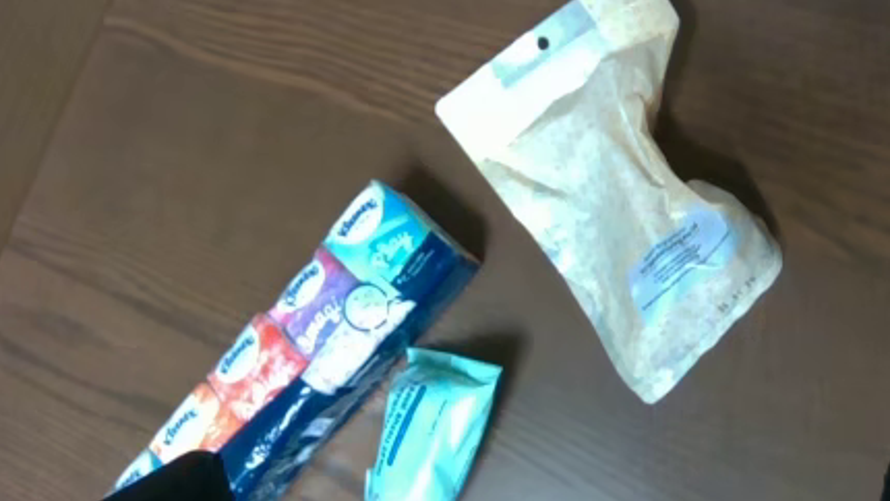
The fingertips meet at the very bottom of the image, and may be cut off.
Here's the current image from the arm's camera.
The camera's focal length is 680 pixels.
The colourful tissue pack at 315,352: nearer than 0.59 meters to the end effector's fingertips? Yes
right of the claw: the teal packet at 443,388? No
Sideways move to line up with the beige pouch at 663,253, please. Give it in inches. Right by 3.3 inches
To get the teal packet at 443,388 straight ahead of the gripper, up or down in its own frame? Down
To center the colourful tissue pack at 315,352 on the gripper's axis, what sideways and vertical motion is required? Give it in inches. Left by 4.3 inches, down by 5.9 inches
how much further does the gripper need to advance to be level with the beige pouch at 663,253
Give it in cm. 25.3 centimeters
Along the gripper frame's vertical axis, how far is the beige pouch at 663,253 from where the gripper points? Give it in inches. Down by 3.4 inches
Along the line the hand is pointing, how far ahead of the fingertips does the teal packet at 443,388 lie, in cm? 23.3 centimeters
